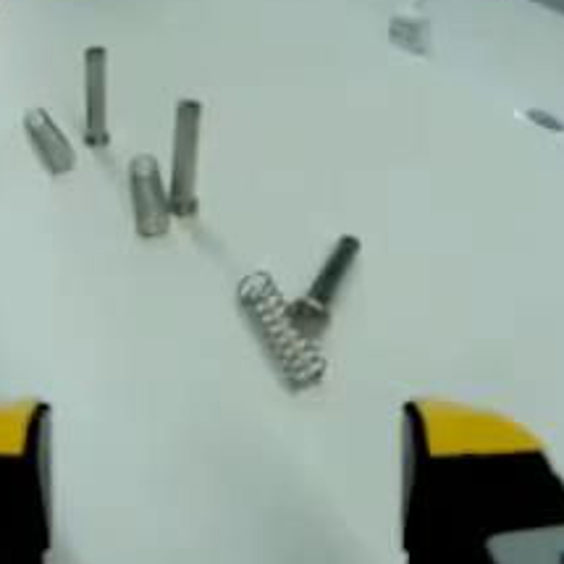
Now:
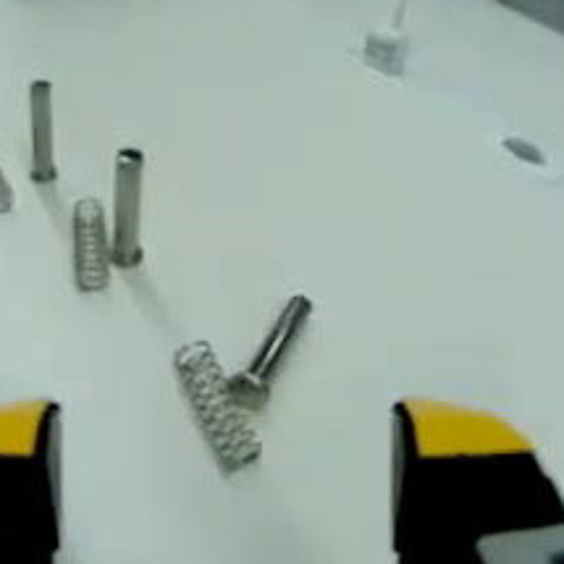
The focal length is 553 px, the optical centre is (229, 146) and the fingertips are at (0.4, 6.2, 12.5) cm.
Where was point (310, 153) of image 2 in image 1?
[347, 119]
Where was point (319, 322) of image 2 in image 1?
[366, 264]
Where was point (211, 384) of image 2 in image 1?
[273, 311]
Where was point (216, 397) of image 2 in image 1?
[278, 322]
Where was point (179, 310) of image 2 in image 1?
[236, 251]
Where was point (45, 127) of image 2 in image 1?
[100, 92]
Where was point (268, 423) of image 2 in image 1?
[329, 348]
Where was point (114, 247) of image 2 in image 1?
[170, 198]
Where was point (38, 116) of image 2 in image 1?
[93, 82]
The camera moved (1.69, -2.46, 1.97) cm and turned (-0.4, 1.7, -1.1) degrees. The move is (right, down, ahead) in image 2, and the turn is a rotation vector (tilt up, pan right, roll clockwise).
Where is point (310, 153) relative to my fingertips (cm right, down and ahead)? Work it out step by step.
Same point in image 1: (347, 119)
Lens distortion: small
With the camera's turn undone = (347, 119) rotated by (0.4, -1.7, 1.1) degrees = (331, 117)
Shift in y = 117 - 153 = -36 px
Pixels from centre = 117 - 146 = -29 px
Depth = (focal length * move down - pixels from centre * move ahead) / shift = (553 * (-2.46) - (-29) * 1.97) / (-36) = (-1360.38 - (-57.13)) / (-36) = -1303.25 / (-36) = 36.2 cm
Right of the camera = (x - centre x) * depth / focal length = (310 - 229) * 36.2 / 553 = 5.3 cm
Down from the camera = (y - centre y) * depth / focal length = (153 - 146) * 36.2 / 553 = 0.5 cm
Offset = (right, down, depth) - fingertips = (5.3, 0.5, 36.2) - (0.4, 6.2, 12.5) = (4.9, -5.7, 23.7) cm
Between the fingers? no
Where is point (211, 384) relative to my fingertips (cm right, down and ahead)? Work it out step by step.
Same point in image 1: (273, 311)
Lens distortion: too large to triangulate
Estimated depth: about 19.4 cm
Right of the camera: about -0.7 cm
Down from the camera: about 8.9 cm
Offset = (right, down, depth) - fingertips = (-0.7, 8.9, 19.4) - (0.4, 6.2, 12.5) = (-1.1, 2.7, 6.9) cm
Between the fingers? no
